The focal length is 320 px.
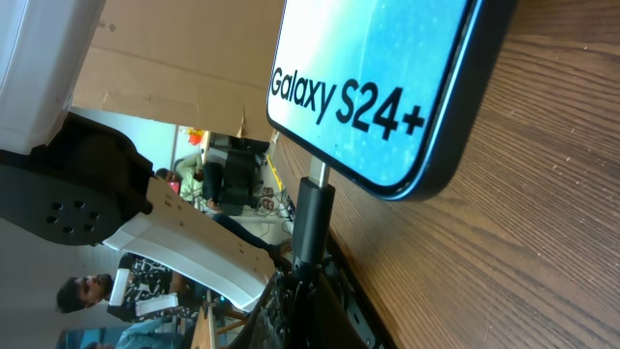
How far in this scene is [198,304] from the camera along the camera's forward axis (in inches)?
58.63

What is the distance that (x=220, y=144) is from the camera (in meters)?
2.968

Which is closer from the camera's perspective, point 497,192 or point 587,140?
point 587,140

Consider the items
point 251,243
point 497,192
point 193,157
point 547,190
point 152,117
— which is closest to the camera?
point 547,190

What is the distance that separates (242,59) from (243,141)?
7.588 feet

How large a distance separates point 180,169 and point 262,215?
893 mm

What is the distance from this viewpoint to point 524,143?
0.911 feet

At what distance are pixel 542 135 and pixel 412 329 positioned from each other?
0.817 feet

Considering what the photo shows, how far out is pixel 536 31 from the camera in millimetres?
282

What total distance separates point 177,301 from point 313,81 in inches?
62.65

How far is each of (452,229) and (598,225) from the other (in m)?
0.124

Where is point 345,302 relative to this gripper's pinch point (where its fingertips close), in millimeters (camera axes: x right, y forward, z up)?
(55, 356, -152)

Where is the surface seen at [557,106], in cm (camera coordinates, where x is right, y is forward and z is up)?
(20.8, 25.8, 5.5)

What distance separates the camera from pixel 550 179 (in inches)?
10.07

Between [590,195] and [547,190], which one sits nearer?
[590,195]

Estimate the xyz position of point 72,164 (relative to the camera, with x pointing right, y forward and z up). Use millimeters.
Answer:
(-171, 226, 6)

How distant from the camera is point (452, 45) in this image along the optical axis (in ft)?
0.146

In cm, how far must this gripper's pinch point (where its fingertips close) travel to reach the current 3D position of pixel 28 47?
21.4

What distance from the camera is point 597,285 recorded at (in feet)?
0.727

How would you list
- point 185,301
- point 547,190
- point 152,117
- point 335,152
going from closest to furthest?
point 335,152, point 547,190, point 152,117, point 185,301

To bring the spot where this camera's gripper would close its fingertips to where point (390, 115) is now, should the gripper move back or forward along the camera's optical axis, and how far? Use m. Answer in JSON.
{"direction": "back", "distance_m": 0.041}

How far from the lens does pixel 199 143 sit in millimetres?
2974

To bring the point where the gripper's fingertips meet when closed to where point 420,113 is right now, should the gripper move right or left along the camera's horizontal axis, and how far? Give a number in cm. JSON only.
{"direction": "right", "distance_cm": 1.8}

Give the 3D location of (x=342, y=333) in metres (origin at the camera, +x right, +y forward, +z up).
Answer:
(0.007, 0.058, -0.030)

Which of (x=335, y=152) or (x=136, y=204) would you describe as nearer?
(x=335, y=152)

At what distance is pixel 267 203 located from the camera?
286.3 centimetres

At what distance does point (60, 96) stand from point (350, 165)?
0.228 m
